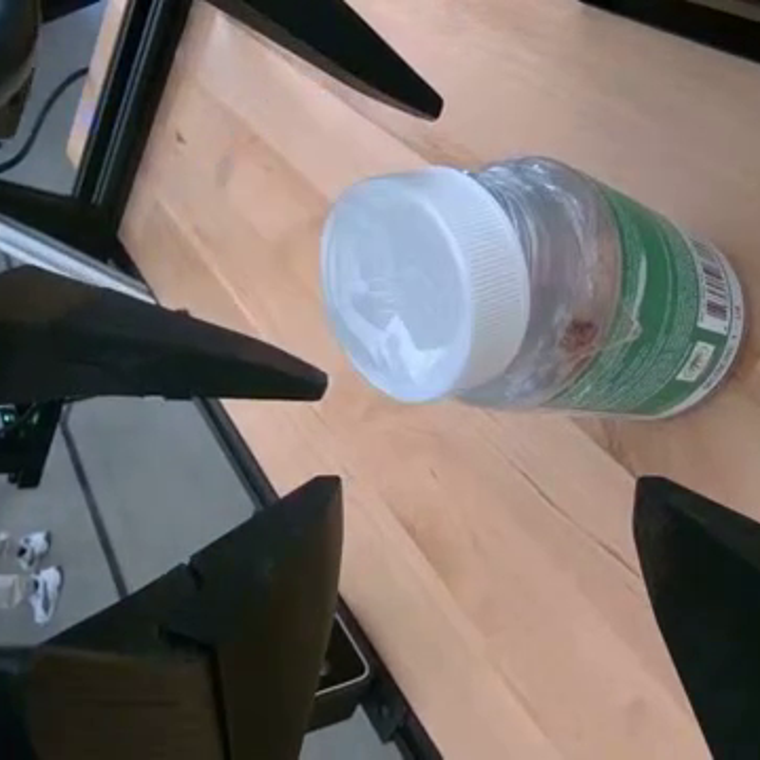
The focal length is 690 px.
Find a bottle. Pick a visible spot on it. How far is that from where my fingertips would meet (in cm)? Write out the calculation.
Where the fingertips would meet: pixel (497, 502), depth ~ 10.9 cm
Bottle: pixel (535, 286), depth ~ 13.9 cm
Ahead = object depth - fingertip depth = 13.9 - 10.9 = 3.0 cm
Right of the fingertips ~ 1.1 cm
Down from the fingertips ~ -3.9 cm
Total distance = sqrt(ahead**2 + right**2 + down**2) = sqrt(3.0**2 + 1.1**2 + (-3.9)**2) = 5.0 cm
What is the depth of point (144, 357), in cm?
12.9
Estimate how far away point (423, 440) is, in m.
0.306
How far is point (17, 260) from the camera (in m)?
0.536
